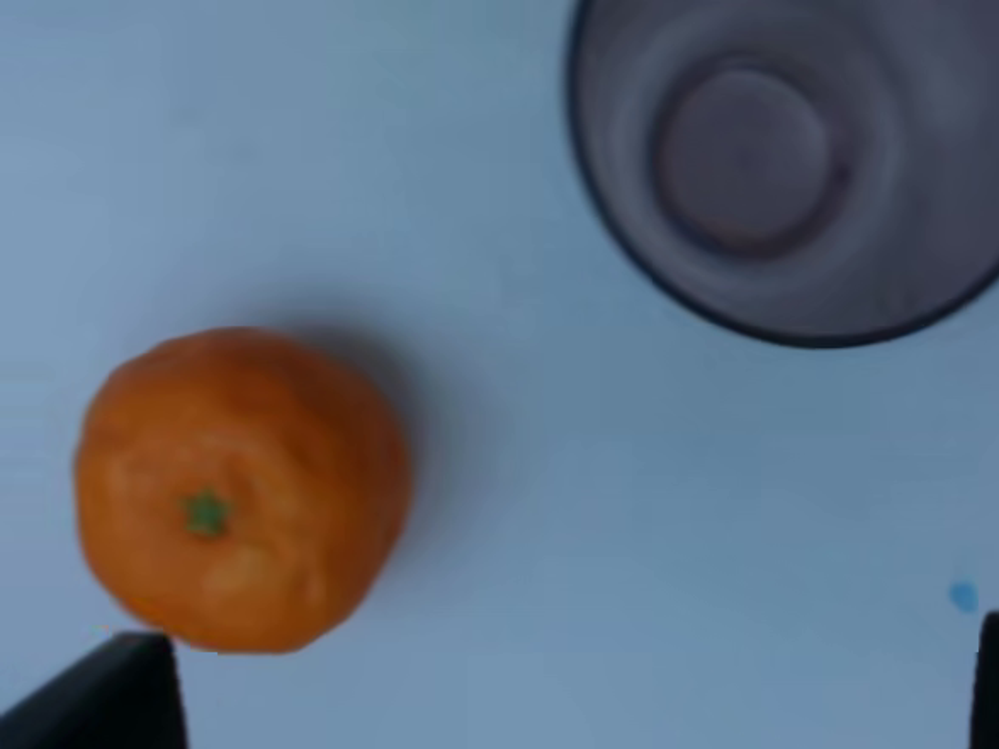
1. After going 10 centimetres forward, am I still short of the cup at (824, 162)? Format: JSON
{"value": true}
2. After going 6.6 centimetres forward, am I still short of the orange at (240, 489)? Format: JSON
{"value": true}
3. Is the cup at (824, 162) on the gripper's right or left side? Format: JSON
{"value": "right"}
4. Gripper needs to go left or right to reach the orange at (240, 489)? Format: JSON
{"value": "left"}
